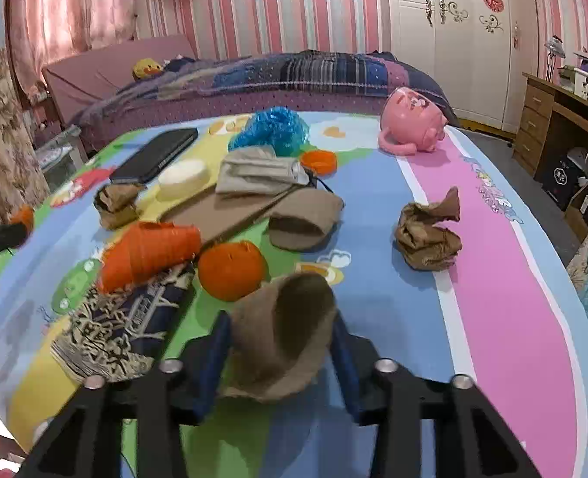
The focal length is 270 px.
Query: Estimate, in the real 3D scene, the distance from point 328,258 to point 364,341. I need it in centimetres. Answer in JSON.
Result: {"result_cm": 9.7}
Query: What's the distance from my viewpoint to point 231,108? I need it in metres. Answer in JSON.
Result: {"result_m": 1.052}
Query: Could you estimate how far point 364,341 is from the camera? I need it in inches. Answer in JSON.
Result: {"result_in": 3.6}
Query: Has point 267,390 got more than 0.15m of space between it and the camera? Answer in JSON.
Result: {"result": false}
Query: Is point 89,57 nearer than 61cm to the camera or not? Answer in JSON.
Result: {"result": false}
